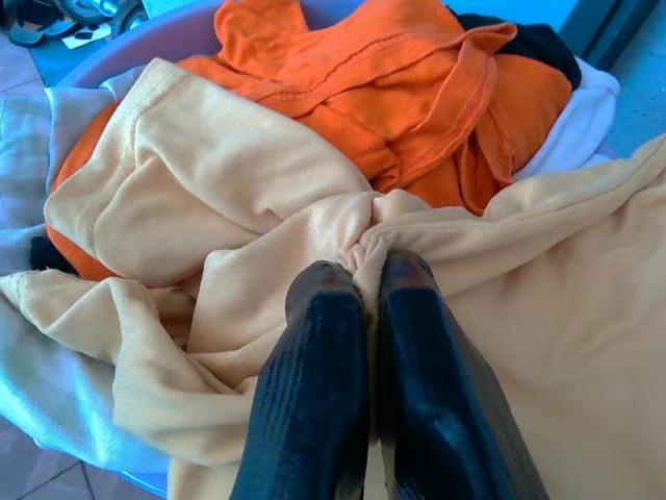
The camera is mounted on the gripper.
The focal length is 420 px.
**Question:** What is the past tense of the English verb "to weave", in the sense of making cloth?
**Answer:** Wove

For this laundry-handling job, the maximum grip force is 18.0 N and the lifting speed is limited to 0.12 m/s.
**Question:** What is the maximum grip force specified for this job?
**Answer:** The maximum grip force is 18.0 N.

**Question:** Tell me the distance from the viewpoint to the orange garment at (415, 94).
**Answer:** about 161 mm

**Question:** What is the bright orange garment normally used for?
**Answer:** It is normally worn as clothing.

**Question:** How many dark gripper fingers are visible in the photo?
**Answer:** Two dark gripper fingers are visible.

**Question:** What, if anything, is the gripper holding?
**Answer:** The gripper is pinching a piece of pale yellow fabric.

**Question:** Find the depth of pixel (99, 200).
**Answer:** about 141 mm

